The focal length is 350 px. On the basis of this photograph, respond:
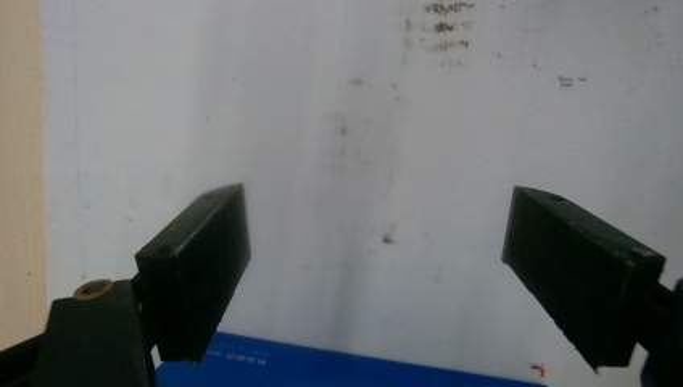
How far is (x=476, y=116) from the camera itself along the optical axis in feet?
0.71

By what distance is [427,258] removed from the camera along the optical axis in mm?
230

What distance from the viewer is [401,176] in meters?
0.23

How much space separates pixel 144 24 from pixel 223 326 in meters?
0.21

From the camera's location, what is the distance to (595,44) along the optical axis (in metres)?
0.20

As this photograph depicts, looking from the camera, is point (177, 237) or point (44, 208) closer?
point (177, 237)

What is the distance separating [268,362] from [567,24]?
277 millimetres

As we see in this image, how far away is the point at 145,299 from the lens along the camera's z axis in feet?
0.22

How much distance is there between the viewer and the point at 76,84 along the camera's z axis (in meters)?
0.24

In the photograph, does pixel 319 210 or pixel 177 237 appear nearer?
pixel 177 237

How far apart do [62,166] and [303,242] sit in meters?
0.18

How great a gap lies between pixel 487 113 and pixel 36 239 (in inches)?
13.09

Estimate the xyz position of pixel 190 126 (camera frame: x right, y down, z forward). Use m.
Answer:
(-0.101, -0.045, 0.233)

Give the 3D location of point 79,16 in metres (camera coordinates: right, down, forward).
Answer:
(-0.173, -0.117, 0.229)

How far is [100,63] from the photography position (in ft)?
0.76

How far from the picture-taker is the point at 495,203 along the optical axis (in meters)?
0.22

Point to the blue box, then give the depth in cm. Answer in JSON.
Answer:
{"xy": [347, 368], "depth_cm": 23.0}

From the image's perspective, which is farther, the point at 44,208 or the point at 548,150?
the point at 44,208
